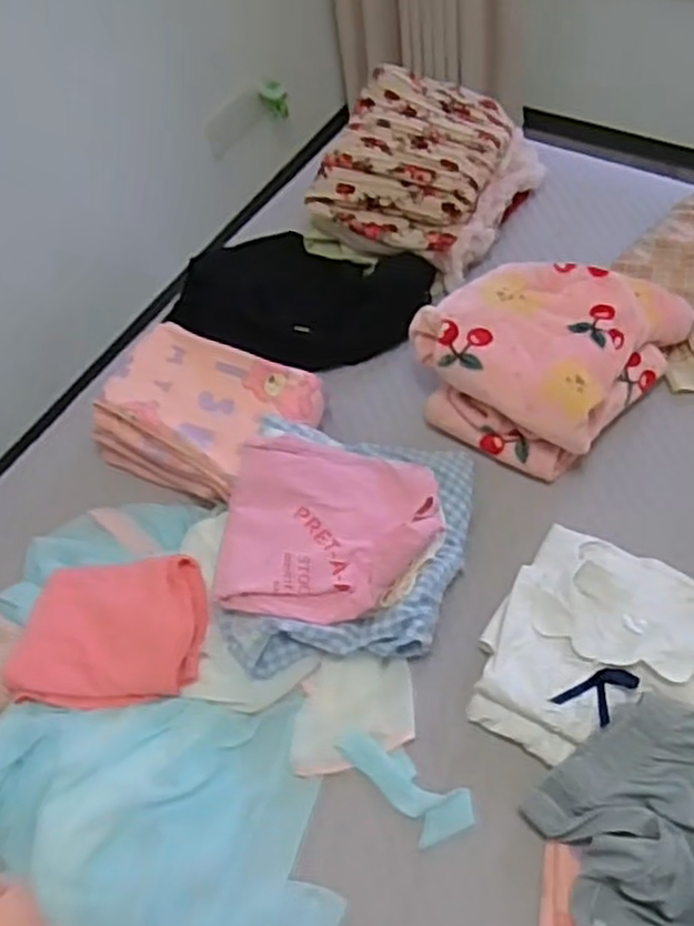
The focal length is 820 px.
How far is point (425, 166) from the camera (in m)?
1.185
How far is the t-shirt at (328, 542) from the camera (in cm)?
91.6
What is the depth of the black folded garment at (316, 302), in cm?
120.9
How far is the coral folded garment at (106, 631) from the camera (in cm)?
90.3
